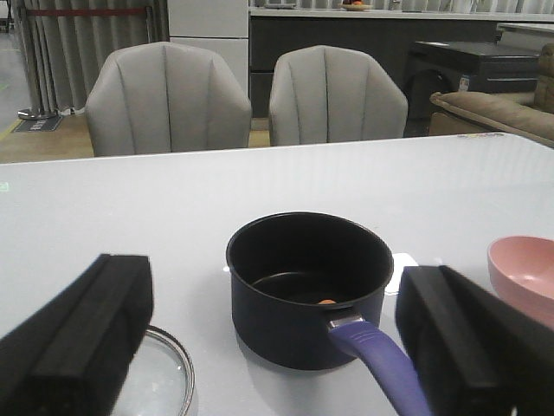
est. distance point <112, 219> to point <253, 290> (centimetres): 36.2
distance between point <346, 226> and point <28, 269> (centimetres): 39.9
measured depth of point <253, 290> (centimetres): 37.8
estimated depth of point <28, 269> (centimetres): 53.8
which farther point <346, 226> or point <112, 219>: point <112, 219>
